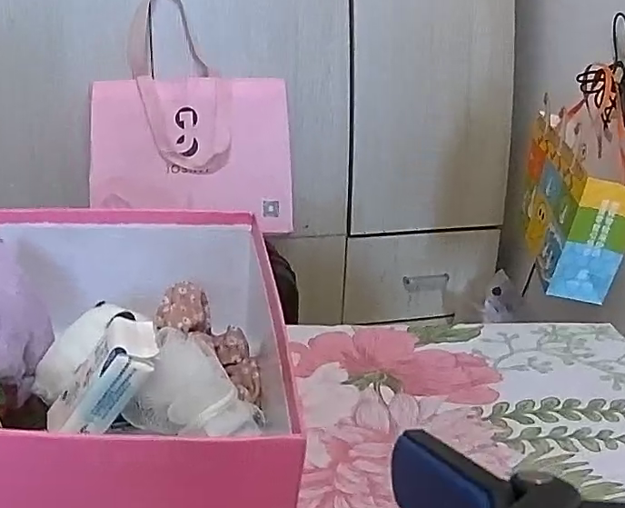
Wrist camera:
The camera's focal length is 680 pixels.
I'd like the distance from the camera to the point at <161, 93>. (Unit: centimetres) Maybe 104 cm.
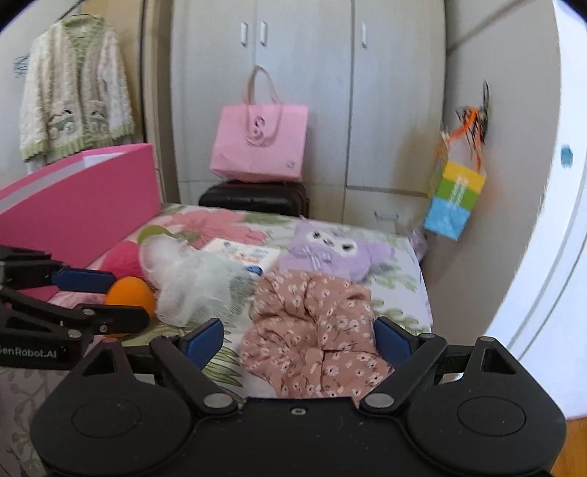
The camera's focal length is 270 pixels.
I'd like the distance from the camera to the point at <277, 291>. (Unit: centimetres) Maybe 17 cm.
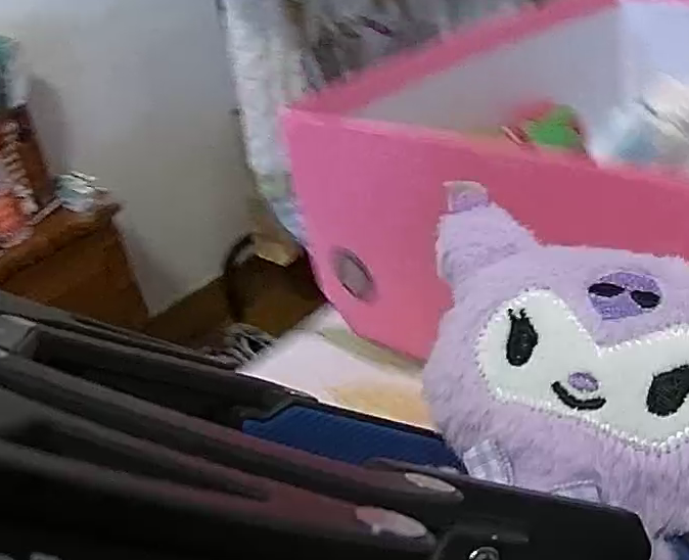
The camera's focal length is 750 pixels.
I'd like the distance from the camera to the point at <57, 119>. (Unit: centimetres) Maybe 145 cm.
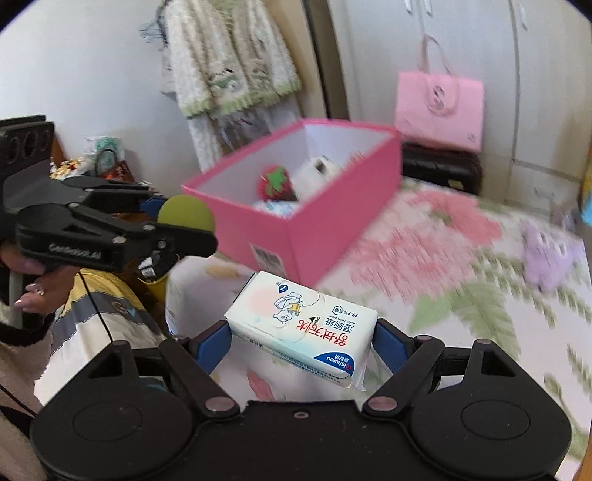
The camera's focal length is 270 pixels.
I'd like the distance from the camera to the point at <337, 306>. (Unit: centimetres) Maybe 13 cm.
